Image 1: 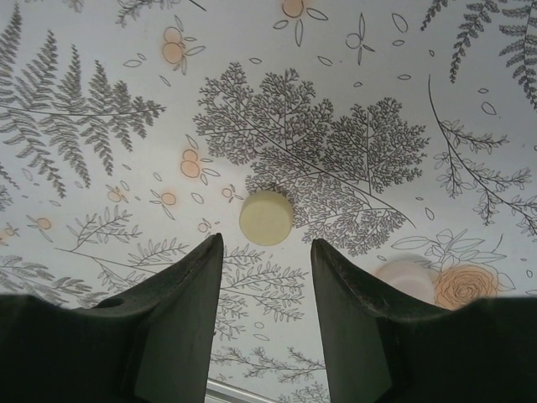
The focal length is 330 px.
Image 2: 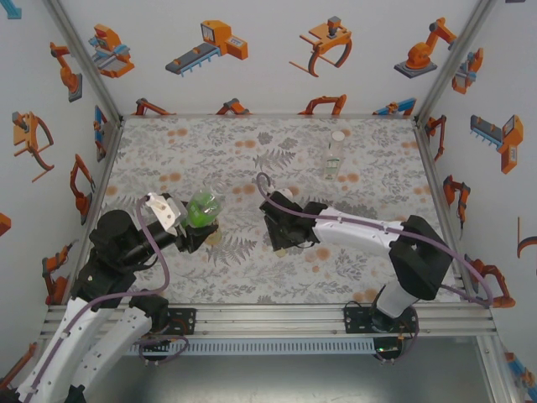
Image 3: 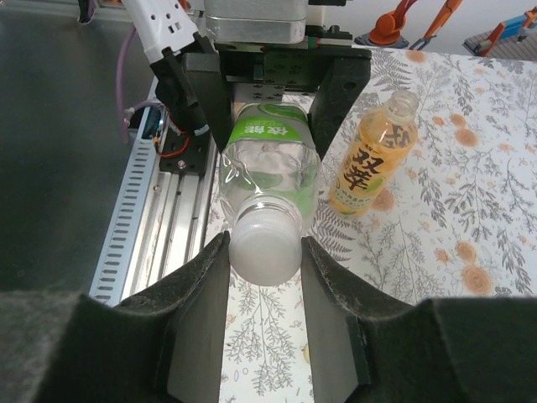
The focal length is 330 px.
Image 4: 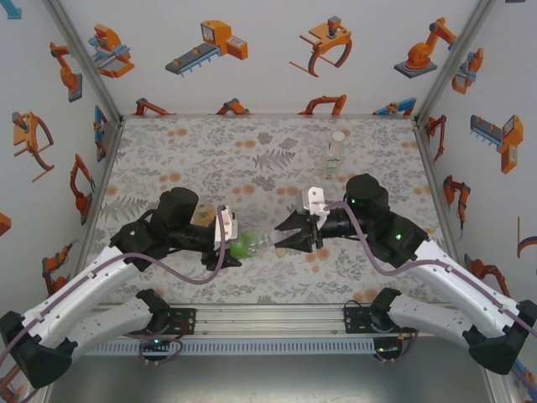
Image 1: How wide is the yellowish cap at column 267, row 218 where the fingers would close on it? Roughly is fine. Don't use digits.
three centimetres
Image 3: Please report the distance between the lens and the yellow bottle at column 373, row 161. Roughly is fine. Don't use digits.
thirty-six centimetres
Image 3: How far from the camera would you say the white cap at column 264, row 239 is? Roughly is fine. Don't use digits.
fourteen centimetres
